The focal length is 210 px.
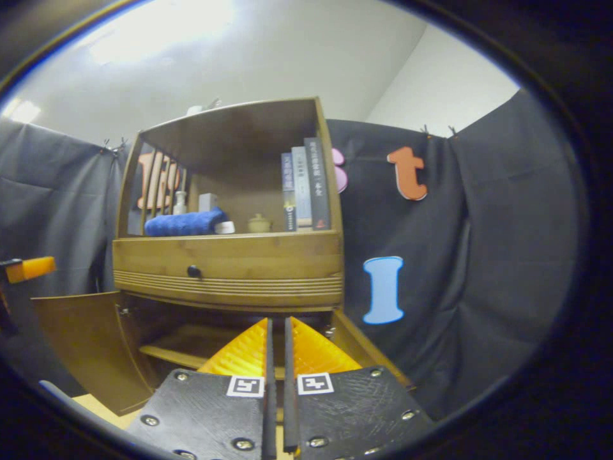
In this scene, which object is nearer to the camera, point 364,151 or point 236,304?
point 236,304

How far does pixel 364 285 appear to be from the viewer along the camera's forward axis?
79.8 centimetres

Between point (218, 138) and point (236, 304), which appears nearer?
point (236, 304)

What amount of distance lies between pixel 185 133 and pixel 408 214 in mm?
954

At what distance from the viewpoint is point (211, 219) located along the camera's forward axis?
409 millimetres

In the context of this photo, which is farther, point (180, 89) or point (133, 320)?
point (180, 89)

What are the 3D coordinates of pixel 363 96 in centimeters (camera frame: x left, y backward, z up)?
(-80.8, -203.6, 191.1)

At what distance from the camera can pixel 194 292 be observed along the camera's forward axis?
337 mm

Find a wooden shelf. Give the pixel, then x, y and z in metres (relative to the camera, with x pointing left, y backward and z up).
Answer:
(184, 347), at (0.344, -0.437, -0.400)

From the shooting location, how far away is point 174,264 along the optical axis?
34.6cm

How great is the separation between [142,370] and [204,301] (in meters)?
0.422

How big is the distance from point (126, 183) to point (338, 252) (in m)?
0.595

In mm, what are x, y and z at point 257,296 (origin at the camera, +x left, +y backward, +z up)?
(84, -341, -135)

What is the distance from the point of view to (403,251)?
82.0cm

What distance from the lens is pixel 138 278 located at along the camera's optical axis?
0.336 m

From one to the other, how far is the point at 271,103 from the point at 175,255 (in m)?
0.497

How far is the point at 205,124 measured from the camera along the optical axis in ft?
1.655

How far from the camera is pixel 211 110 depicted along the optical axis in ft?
1.498
